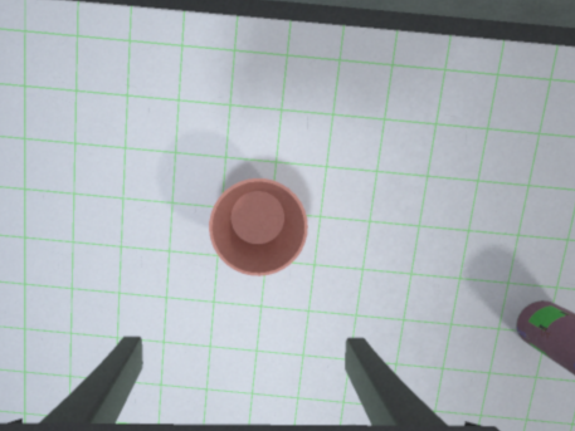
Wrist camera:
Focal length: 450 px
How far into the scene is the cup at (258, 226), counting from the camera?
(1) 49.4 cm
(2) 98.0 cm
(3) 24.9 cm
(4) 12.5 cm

1

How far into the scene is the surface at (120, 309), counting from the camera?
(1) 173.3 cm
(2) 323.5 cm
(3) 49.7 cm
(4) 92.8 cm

3

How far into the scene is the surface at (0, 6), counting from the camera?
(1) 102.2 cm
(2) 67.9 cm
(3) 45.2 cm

3

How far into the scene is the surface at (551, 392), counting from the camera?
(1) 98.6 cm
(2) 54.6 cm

2

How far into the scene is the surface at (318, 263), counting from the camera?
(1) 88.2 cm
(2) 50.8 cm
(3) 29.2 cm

2

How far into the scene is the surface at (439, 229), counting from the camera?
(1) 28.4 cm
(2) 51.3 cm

2

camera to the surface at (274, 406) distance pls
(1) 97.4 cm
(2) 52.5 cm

2

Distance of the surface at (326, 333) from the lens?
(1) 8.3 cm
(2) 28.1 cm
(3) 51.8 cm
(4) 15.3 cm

3

